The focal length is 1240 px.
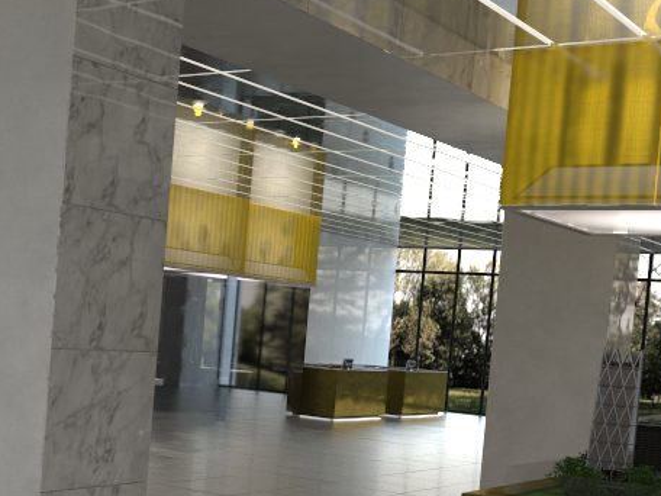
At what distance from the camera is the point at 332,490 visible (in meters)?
21.3

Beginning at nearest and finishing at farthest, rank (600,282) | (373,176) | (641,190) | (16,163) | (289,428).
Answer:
(16,163) < (641,190) < (600,282) < (373,176) < (289,428)

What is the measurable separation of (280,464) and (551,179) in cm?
1080

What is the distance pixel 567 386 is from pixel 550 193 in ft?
21.1

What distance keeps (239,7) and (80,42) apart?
9.85 feet

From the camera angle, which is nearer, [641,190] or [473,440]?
[641,190]

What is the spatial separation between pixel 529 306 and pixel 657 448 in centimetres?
346

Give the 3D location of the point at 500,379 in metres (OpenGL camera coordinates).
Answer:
(2.53, -2.10, -21.44)

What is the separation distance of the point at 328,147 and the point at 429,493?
6.33m

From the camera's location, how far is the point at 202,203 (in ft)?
104

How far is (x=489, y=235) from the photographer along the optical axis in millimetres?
42314

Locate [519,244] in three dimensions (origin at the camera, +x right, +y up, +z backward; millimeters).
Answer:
(2762, 12, -21543)

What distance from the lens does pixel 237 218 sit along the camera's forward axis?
33315 millimetres

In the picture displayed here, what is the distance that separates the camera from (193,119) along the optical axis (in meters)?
21.0

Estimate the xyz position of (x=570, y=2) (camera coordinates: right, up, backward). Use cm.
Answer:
(211, 229, -1347)

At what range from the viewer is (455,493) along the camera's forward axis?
74.9ft

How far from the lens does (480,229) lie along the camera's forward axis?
132 feet

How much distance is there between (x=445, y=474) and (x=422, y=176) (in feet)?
20.1

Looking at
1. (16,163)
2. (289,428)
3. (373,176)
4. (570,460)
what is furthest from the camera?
(289,428)

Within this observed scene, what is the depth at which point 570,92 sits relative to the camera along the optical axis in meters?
15.3

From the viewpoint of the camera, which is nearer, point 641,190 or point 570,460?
point 641,190

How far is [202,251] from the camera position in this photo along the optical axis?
31806 millimetres

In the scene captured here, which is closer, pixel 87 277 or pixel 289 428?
pixel 87 277
